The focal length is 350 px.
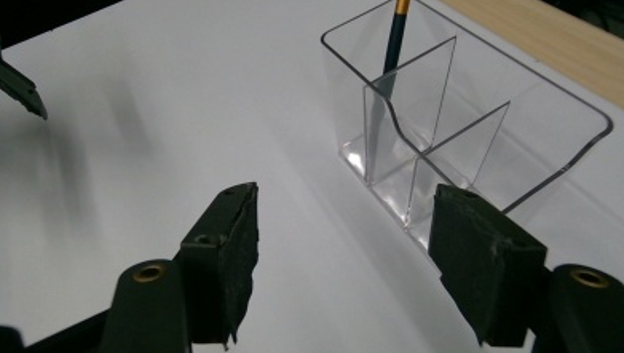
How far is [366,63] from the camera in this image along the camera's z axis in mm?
219

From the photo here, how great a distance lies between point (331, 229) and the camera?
239mm

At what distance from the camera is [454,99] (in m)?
0.213

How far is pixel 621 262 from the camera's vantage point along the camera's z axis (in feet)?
0.657

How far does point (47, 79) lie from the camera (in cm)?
38.7

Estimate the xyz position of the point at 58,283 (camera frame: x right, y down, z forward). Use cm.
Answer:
(-18.6, 7.8, 25.0)

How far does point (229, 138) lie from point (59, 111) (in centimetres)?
20.0

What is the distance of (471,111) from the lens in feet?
0.678

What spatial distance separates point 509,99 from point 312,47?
0.224 m

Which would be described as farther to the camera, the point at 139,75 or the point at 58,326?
the point at 139,75

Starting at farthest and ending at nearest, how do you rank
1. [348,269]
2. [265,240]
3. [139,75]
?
[139,75] → [265,240] → [348,269]

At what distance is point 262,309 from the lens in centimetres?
21.6

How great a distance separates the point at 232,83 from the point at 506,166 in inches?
9.92

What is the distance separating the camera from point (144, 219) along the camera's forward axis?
10.58 inches

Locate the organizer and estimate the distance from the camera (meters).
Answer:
(549,142), 0.165 meters

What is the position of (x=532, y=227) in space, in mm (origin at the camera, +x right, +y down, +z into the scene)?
(140, 33, 219)

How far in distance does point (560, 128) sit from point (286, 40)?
27.8 cm

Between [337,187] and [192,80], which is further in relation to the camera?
[192,80]
